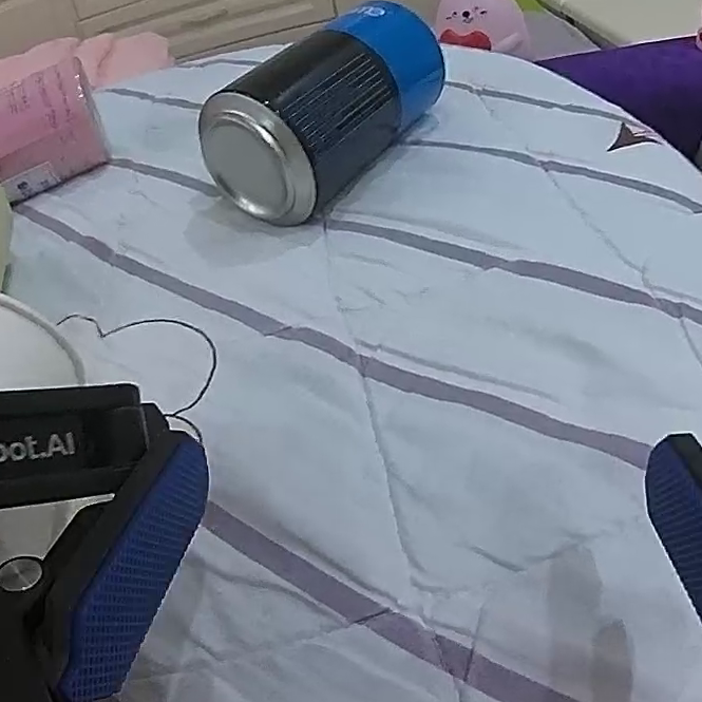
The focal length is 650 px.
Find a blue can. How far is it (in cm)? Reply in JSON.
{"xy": [303, 126], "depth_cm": 24.2}
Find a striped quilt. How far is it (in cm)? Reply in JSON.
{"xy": [425, 679], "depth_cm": 12.2}
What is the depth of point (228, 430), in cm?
18.6
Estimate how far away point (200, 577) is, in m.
0.147
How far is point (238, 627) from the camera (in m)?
0.135
